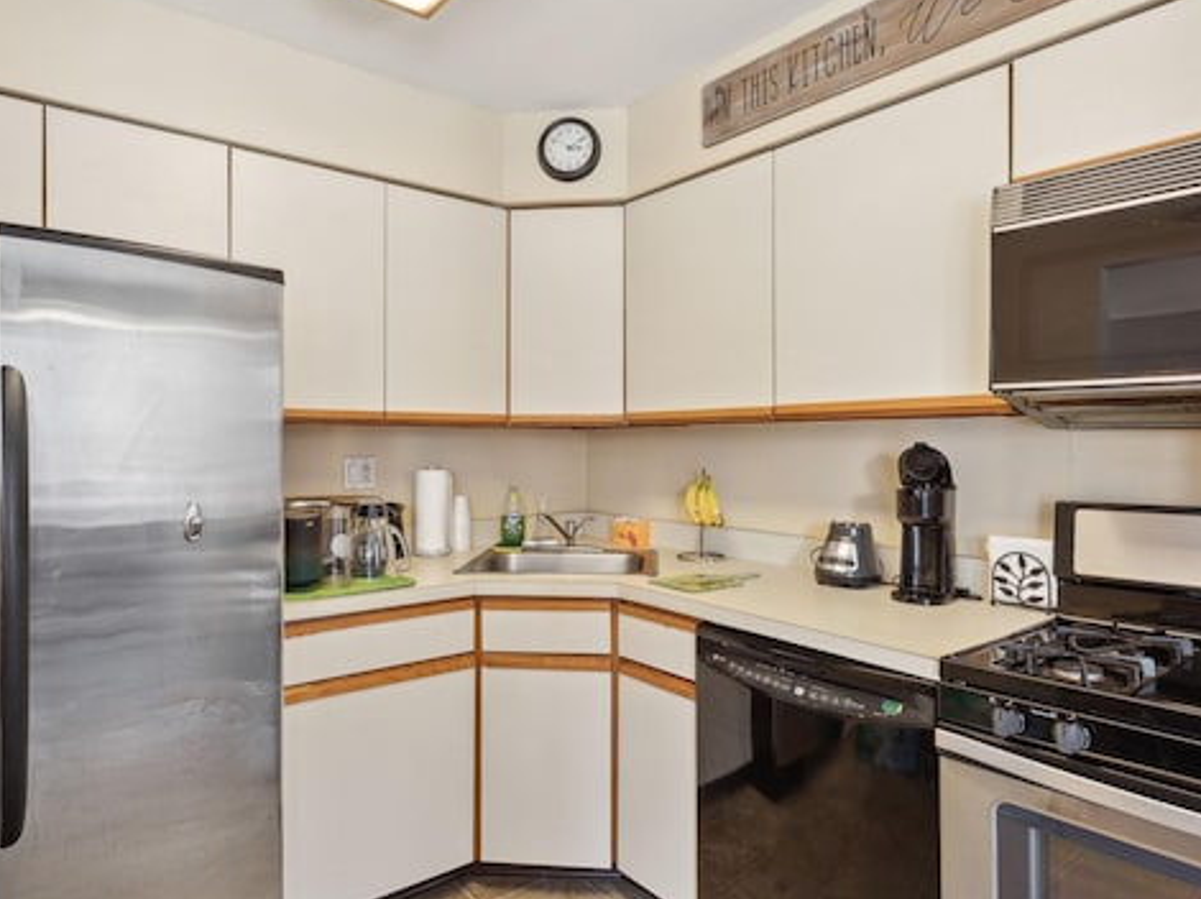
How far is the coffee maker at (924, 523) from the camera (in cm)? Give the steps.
Edges: (925, 442), (924, 605)
True size ≈ 38.8 cm
Size in pixels = sqrt((925 - 924)^2 + (605 - 442)^2) = 163 px
Focal length ≈ 750 px
Depth = focal length * true size / size in pixels = 750 * 38.8 / 163 = 178.5 cm
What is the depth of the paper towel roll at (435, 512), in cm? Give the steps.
Edges: (433, 467), (433, 557)
True size ≈ 30.2 cm
Size in pixels = 557 - 467 = 90 px
Depth = focal length * true size / size in pixels = 750 * 30.2 / 90 = 251.7 cm
